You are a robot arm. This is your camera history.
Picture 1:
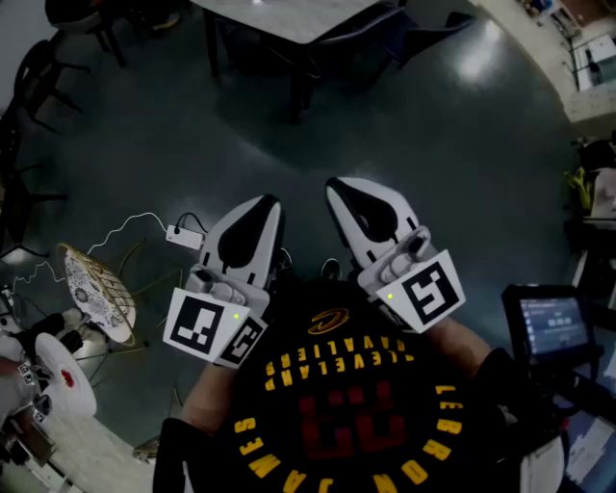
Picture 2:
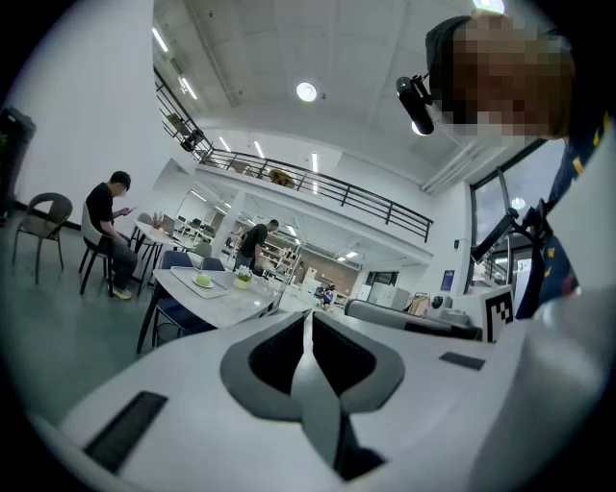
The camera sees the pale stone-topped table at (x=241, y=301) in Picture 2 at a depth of 97 centimetres.
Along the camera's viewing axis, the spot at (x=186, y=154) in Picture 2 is 355 centimetres out.
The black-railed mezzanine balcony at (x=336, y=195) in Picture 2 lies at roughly 385 centimetres from the camera.
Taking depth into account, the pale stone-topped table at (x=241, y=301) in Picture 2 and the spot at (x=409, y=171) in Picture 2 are 551 centimetres apart.
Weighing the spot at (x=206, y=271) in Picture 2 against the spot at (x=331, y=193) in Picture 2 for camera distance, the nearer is the spot at (x=206, y=271) in Picture 2.
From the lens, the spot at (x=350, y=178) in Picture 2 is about 404 centimetres away.
